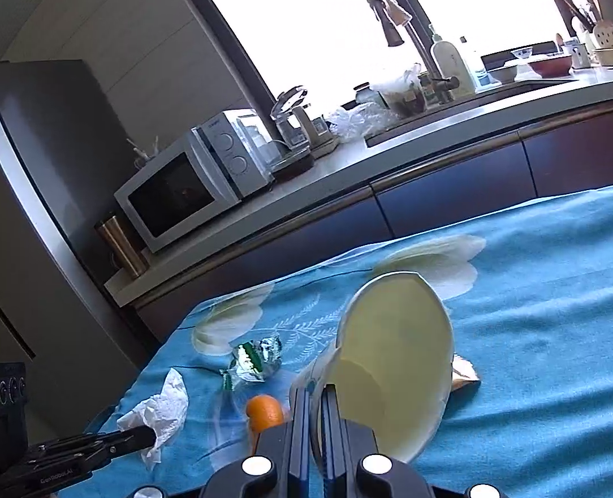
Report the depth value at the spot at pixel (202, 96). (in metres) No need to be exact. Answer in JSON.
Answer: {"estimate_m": 1.19}
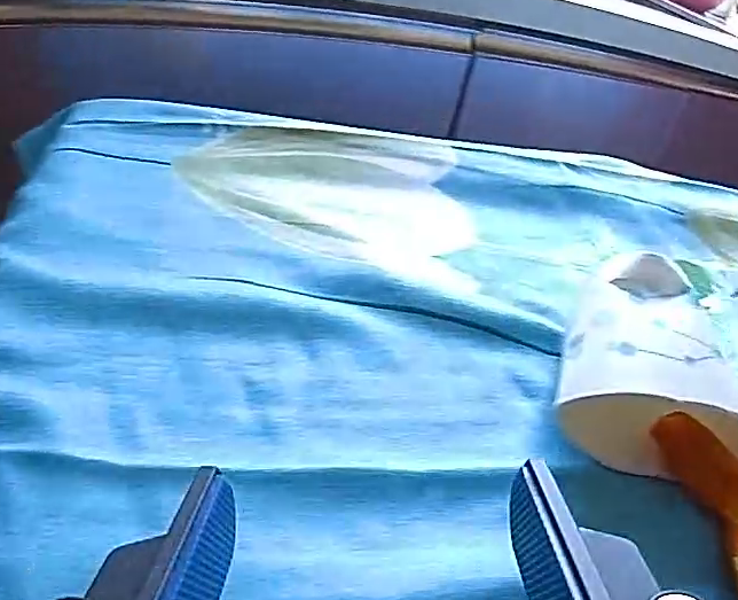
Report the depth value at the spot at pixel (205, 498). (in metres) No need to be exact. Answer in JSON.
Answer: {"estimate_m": 0.11}
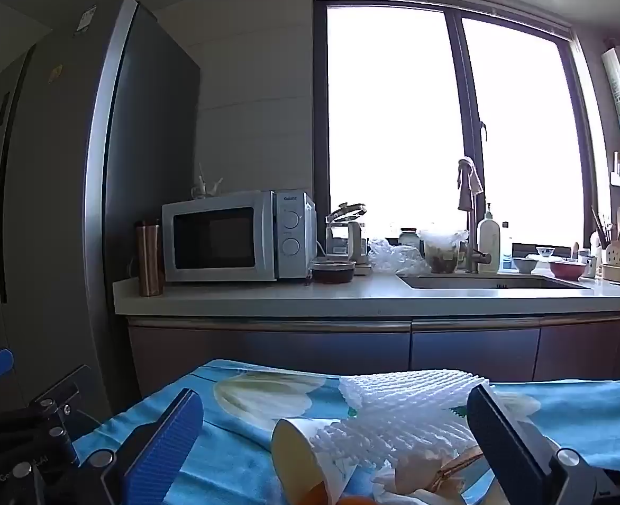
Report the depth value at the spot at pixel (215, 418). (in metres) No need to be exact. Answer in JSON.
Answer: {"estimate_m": 0.35}
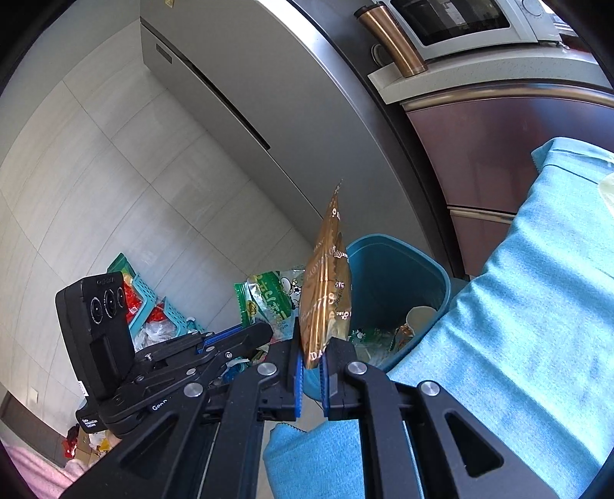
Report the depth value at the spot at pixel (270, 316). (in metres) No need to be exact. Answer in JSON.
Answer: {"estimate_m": 0.17}
